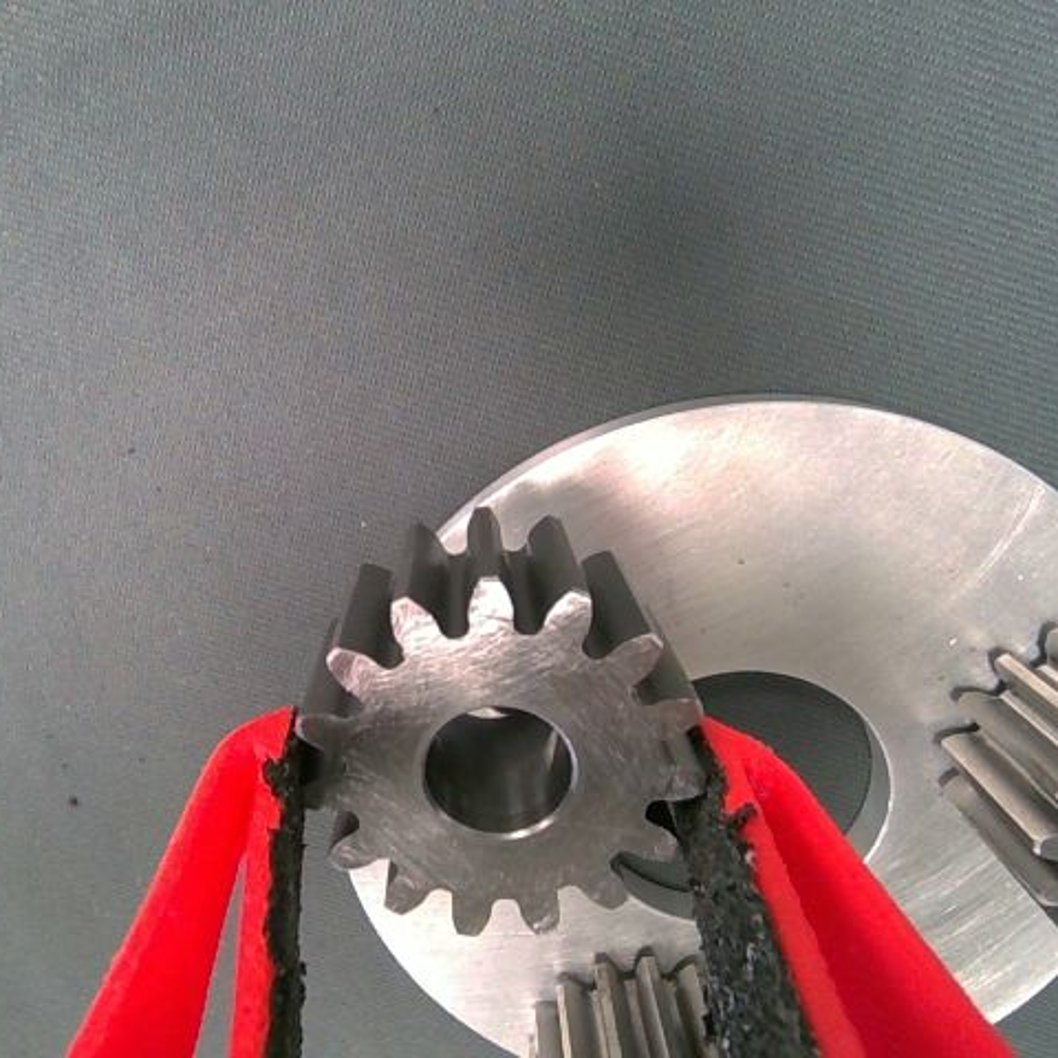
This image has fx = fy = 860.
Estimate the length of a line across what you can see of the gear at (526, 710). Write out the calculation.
True size: about 4.0 cm
Edges: (336, 831), (652, 630)
Size in the image = sqrt((652 - 336)^2 + (831 - 630)^2) = 375 px
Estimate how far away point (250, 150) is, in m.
0.12
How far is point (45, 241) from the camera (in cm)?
12.6
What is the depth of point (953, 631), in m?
0.13
